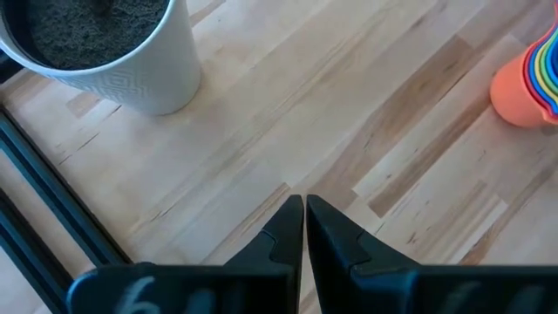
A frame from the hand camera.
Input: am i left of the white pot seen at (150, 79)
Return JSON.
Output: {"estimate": false}
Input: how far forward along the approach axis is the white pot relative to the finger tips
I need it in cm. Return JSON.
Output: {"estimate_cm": 13.4}
